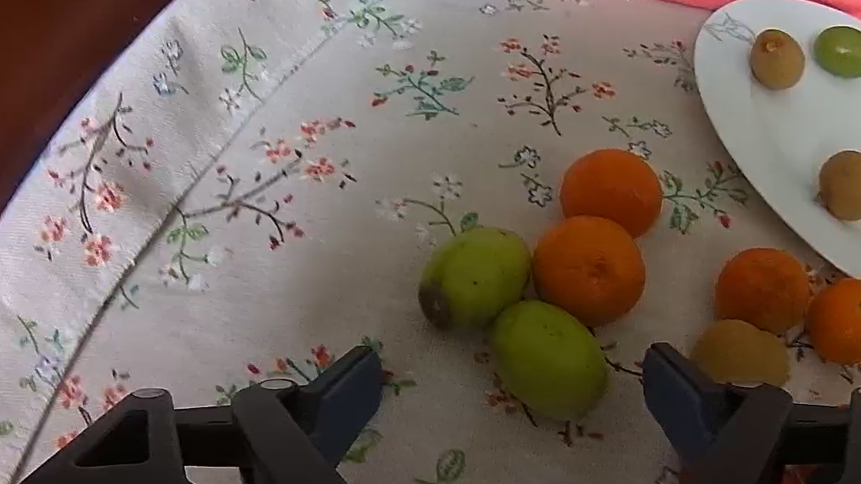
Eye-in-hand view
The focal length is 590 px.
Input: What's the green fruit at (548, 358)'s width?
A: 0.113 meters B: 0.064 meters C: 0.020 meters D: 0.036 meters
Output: D
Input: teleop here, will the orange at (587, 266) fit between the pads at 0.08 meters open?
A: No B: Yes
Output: B
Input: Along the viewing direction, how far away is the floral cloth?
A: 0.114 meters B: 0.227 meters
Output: B
